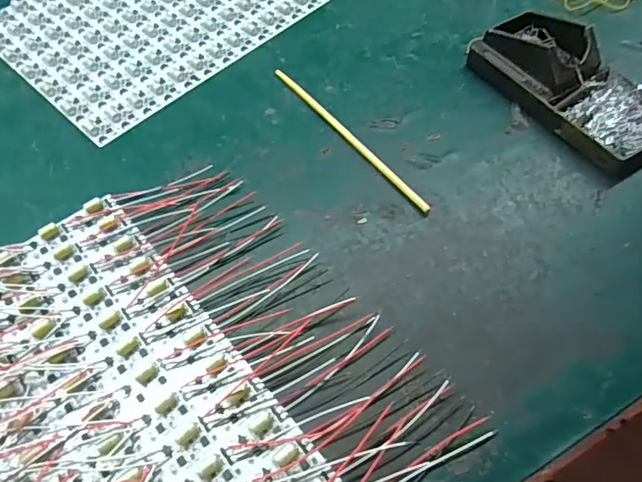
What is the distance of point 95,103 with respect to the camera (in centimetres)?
43.0

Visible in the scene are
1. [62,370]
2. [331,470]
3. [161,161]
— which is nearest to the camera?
[331,470]

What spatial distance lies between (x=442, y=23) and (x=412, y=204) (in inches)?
8.99

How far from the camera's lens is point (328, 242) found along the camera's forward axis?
352mm

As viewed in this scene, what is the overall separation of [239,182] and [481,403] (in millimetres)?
223

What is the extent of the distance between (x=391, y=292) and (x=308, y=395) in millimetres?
86

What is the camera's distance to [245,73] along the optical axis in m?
0.454

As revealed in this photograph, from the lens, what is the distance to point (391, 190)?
0.377m

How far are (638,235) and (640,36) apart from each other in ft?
0.797

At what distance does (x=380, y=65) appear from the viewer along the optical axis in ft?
1.499

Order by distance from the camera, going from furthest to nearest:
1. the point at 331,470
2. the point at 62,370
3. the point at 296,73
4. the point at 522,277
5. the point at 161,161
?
the point at 296,73 → the point at 161,161 → the point at 522,277 → the point at 62,370 → the point at 331,470

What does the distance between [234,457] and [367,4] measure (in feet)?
1.455

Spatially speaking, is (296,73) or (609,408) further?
(296,73)

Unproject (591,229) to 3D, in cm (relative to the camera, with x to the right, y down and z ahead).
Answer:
(18.8, -0.8, 35.8)

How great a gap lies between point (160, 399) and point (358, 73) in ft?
1.044

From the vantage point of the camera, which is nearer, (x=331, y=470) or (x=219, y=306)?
(x=331, y=470)

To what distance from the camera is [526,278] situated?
33.7 centimetres

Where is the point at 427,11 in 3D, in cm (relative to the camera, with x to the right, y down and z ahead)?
(10.5, -22.8, 50.5)

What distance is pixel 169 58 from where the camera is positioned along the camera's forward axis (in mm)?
463

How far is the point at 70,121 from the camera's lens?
1.373ft

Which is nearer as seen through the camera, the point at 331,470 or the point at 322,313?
the point at 331,470

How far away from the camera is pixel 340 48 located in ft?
1.549

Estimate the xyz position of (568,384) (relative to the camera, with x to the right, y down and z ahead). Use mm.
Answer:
(144, 83, 298)
